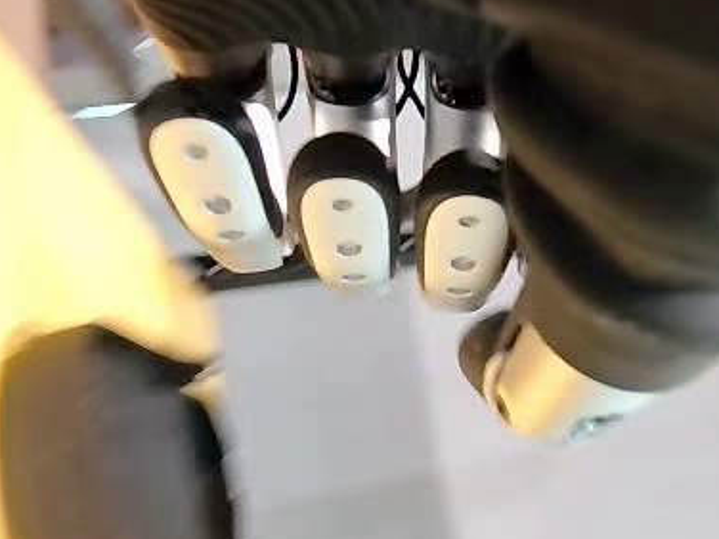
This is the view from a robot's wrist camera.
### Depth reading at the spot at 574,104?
6.6 centimeters

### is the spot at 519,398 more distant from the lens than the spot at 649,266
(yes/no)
yes

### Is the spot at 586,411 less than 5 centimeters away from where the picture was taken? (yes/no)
no

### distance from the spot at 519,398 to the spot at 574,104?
5.7 centimeters

